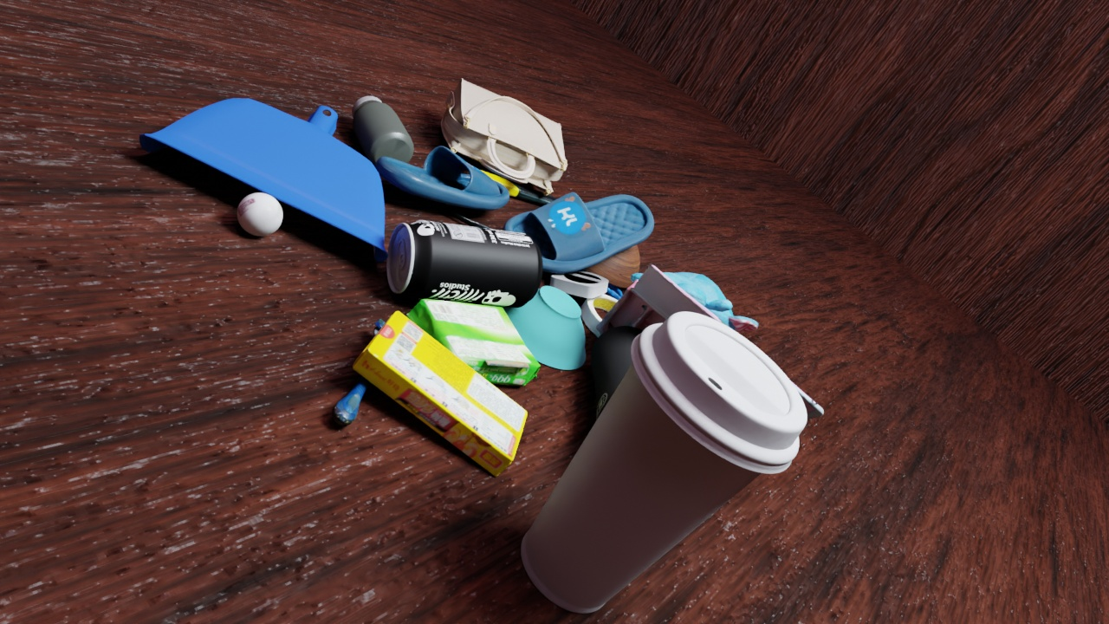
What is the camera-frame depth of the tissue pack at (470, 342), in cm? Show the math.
Edge pixels: (423, 298), (527, 383)
Actual span across the line of sight ≈ 13.1 cm
Span in the image = √((527 − 423)² + (383 − 298)²) = 134 px
Focal length ≈ 800 px
Distance = focal length × actual span ÷ span in the image = 800 × 13.1 ÷ 134 = 78.2 cm
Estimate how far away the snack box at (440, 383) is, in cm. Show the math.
Edge pixels: (373, 338), (518, 447)
Actual span across the line of sight ≈ 15.5 cm
Span in the image = √((518 − 373)² + (447 − 338)²) = 181 px
Distance = focal length × actual span ÷ span in the image = 800 × 15.5 ÷ 181 = 68.5 cm
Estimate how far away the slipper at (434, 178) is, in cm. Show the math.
Edge pixels: (375, 161), (509, 200)
Actual span across the line of sight ≈ 17.5 cm
Span in the image = √((509 − 375)² + (200 − 161)²) = 140 px
Distance = focal length × actual span ÷ span in the image = 800 × 17.5 ÷ 140 = 100.0 cm
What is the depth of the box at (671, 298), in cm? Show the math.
Edge pixels: (594, 398), (822, 408)
Actual span across the line of sight ≈ 25.1 cm
Span in the image = √((822 − 594)² + (408 − 398)²) = 228 px
Distance = focal length × actual span ÷ span in the image = 800 × 25.1 ÷ 228 = 88.1 cm
